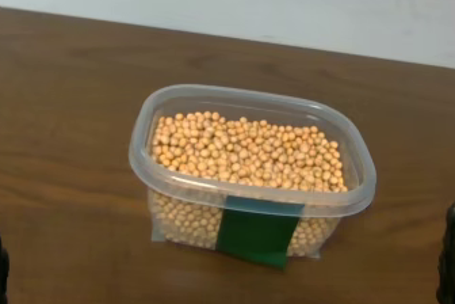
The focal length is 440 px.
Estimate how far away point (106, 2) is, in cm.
59.5
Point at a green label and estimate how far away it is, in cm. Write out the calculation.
Position in the image: (255, 234)
Edges: (222, 219), (291, 237)
Size in the image = √((291 − 222)² + (237 − 219)²) = 71 px
True size ≈ 4.5 cm
Distance from the camera = focal length × true size / size in the image = 440 × 4.5 / 71 = 27.9 cm
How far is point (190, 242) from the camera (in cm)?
29.5
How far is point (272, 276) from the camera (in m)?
0.289
